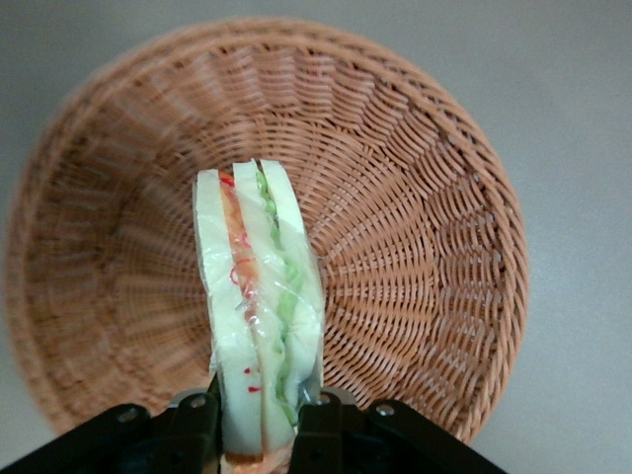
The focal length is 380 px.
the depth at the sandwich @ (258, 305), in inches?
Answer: 5.2 inches.
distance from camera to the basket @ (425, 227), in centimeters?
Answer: 24.8 centimeters.
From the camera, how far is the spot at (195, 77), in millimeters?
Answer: 209 millimeters.
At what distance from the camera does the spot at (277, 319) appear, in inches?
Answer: 5.2 inches.
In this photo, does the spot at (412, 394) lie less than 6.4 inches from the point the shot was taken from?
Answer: No.
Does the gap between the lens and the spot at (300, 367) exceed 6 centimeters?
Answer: Yes.
